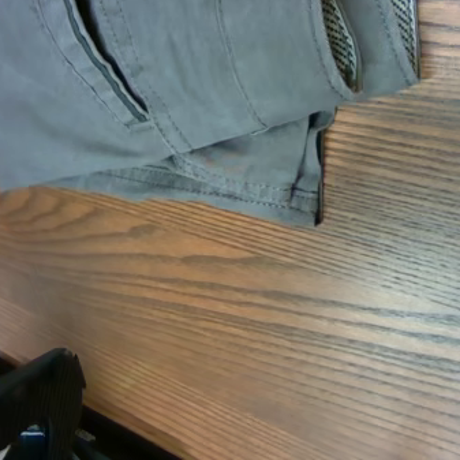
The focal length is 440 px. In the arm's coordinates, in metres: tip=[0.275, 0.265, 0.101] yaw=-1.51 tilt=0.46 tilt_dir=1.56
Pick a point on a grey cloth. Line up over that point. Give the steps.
Grey cloth: pixel (198, 118)
Spot straight below the gripper: (404, 203)
Error right in the picture ≈ -0.091 m
Error up in the picture ≈ 0.032 m
Picture right, in the arm's axes = (cos(yaw), sin(yaw)) = (cos(-1.51), sin(-1.51)) = (0.061, -0.998)
Picture up, in the arm's axes = (-sin(yaw), cos(yaw)) = (0.998, 0.061)
Move = error right × picture right + error up × picture up = -0.091 × (0.061, -0.998) + 0.032 × (0.998, 0.061) = (0.026, 0.093) m
Goal = tip + move = (0.275, 0.265) + (0.026, 0.093) = (0.301, 0.358) m
Distance to move = √(0.026² + 0.093²) = 0.097 m
Already lined up (within 0.02 m)? 0.097 ≥ 0.02, so no
